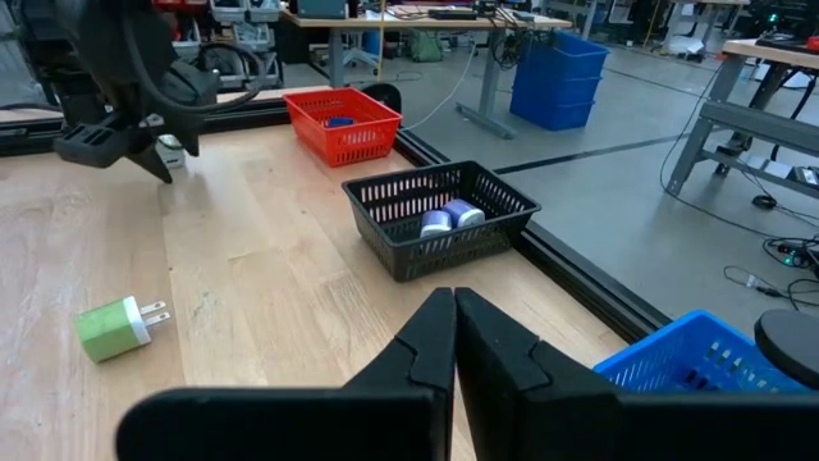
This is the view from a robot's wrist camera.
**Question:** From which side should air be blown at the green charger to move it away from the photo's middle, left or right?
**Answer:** right

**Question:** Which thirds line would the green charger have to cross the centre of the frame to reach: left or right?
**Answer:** right

